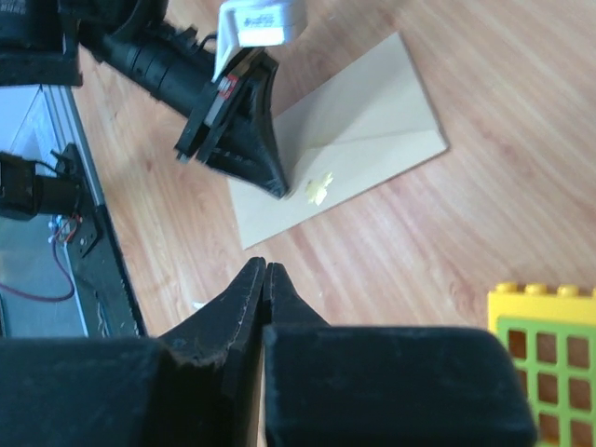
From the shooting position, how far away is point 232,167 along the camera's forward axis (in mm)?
358

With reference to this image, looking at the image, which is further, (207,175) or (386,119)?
(207,175)

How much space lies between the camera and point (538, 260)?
0.854 ft

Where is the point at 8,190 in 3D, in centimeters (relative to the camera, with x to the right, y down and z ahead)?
(-39.2, -4.5, 52.0)

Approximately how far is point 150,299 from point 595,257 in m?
0.460

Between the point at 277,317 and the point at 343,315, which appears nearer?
the point at 277,317

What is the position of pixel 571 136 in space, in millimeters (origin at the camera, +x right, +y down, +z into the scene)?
(170, -54, 254)

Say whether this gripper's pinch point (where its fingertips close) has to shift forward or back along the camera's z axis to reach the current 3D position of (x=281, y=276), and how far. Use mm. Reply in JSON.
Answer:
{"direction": "back", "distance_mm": 27}

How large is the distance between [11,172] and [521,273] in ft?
2.002

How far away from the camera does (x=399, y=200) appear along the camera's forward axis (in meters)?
0.318

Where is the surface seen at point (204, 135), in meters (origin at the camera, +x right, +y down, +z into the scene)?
(-0.076, -0.071, 0.321)

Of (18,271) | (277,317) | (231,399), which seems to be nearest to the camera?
(231,399)

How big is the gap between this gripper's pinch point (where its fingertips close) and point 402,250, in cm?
18.9

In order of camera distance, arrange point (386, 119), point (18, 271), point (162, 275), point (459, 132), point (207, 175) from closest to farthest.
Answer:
1. point (459, 132)
2. point (386, 119)
3. point (207, 175)
4. point (162, 275)
5. point (18, 271)

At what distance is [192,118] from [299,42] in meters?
0.152

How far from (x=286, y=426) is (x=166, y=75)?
316 millimetres

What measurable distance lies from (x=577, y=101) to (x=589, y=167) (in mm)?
42

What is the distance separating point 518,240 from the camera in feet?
0.879

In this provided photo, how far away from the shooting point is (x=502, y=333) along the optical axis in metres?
0.240

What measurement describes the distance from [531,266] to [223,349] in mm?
254

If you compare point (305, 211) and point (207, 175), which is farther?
point (207, 175)

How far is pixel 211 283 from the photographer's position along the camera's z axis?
0.441 m

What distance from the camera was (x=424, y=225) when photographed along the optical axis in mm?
305

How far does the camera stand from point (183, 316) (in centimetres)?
46.7

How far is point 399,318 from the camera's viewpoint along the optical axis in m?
0.312

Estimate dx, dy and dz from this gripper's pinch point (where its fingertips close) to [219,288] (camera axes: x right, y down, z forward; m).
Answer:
(-0.074, 0.053, 0.285)

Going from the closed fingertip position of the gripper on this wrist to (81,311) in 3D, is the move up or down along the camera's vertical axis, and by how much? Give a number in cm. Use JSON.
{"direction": "down", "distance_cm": 12.1}
